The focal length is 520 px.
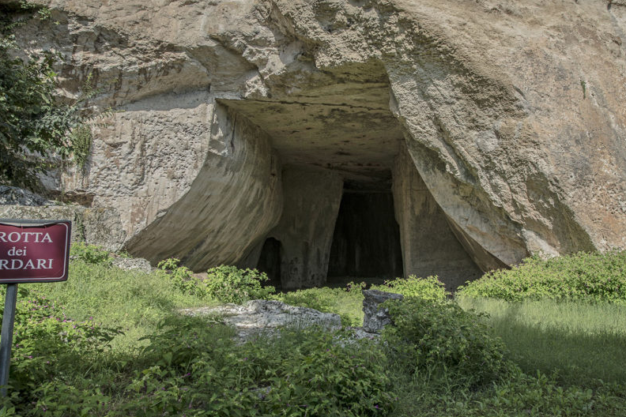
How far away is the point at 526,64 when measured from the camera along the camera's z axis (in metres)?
7.36

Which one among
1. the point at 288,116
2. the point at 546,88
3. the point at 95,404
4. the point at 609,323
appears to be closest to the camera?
the point at 95,404

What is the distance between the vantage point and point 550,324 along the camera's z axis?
16.9ft

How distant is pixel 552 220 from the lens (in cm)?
731

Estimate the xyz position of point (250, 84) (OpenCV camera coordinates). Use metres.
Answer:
(-1.09, -2.18, 9.07)

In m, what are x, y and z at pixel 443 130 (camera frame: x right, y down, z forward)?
(2.06, -1.23, 7.99)

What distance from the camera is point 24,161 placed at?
25.1ft

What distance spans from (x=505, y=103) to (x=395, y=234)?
39.1ft

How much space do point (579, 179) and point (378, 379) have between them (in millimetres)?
5351

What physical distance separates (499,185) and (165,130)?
563 centimetres

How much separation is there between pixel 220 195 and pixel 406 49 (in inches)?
183

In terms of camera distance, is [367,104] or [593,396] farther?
[367,104]

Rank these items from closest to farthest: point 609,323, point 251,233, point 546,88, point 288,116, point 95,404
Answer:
point 95,404
point 609,323
point 546,88
point 288,116
point 251,233

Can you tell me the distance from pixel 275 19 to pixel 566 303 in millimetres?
6061

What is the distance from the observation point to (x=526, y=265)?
23.6ft

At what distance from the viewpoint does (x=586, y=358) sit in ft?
12.9

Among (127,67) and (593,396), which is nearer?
(593,396)

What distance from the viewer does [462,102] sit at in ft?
24.9

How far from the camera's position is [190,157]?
9060mm

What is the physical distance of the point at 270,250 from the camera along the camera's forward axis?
16826 millimetres

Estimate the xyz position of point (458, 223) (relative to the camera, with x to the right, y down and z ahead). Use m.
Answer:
(2.48, 0.26, 8.64)

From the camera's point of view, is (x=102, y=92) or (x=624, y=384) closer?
(x=624, y=384)

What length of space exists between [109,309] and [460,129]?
5.40 metres
